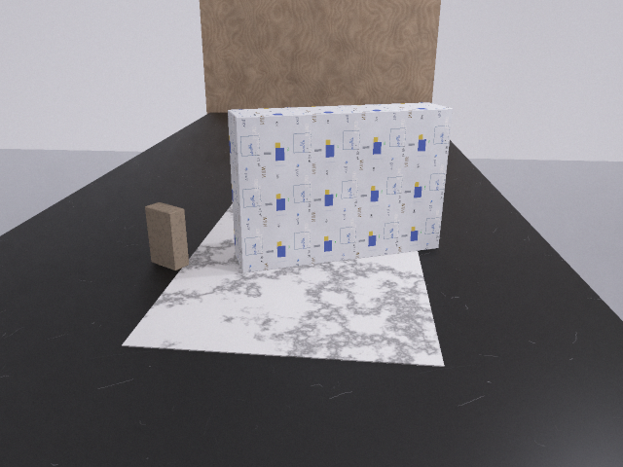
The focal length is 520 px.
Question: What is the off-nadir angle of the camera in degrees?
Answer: 69 degrees

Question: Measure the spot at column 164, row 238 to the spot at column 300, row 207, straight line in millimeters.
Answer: 160 millimetres

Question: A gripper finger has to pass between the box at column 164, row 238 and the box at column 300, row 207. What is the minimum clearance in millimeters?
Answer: 57 millimetres

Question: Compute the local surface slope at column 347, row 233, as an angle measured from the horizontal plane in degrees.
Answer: 90 degrees

